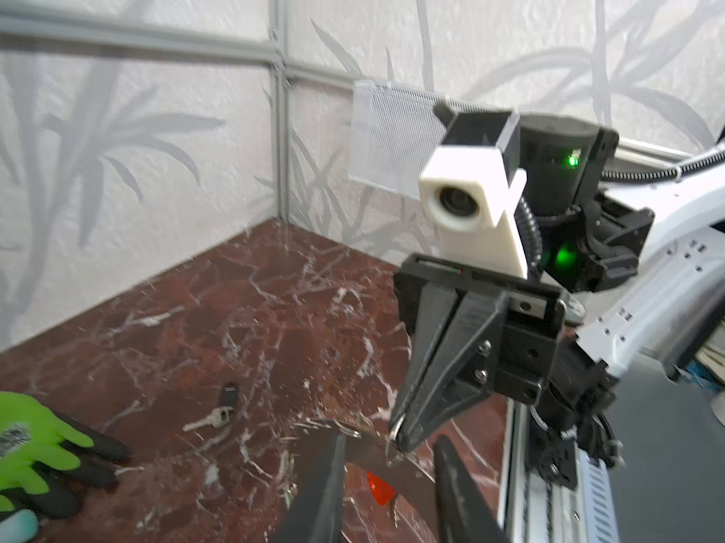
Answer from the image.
**Question:** Identify whether the key at (218, 419) is left or right of the gripper in the image.
**Answer:** left

**Question:** how far till the fingertips are even with the key at (218, 419)
In centimeters, please. Digits only.
**Answer:** 23.8

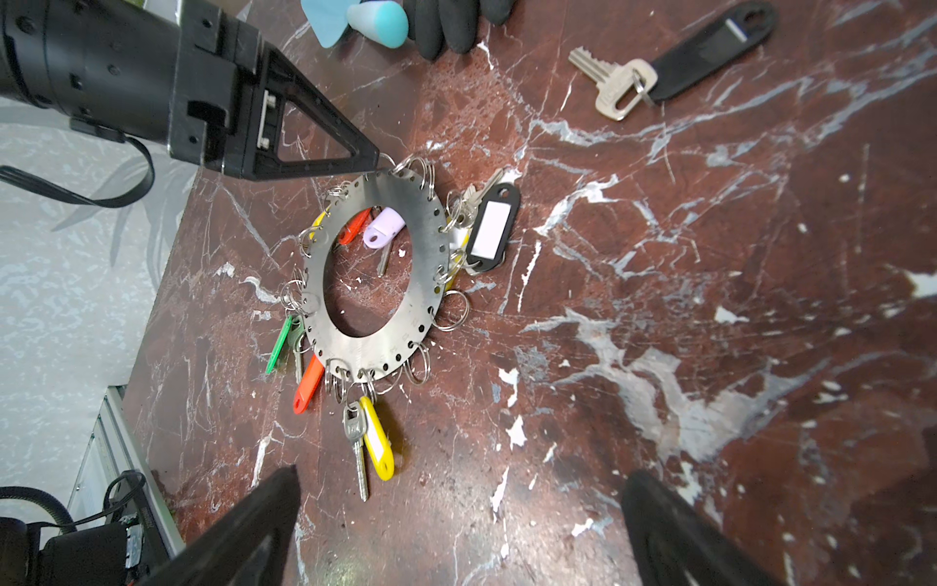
**Question:** Identify whether the yellow tag at (376, 440) is left or right of the gripper in the image.
**Answer:** left

**Question:** how far till the fingertips are even with the yellow tag at (376, 440)
In centimeters, please. Digits only.
**Answer:** 7.2

